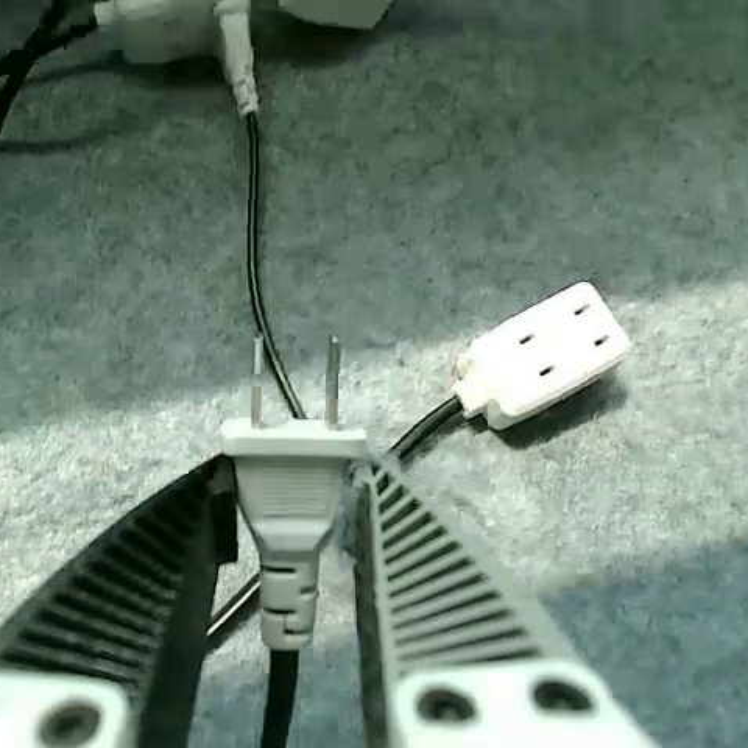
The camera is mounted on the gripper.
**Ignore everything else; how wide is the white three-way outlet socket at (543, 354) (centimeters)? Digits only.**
3.1

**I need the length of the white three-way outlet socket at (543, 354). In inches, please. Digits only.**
2.3

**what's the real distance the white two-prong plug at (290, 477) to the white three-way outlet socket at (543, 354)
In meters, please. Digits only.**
0.139

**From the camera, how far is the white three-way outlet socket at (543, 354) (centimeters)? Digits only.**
22.9

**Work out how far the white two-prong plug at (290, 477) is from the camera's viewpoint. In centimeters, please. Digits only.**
11.9

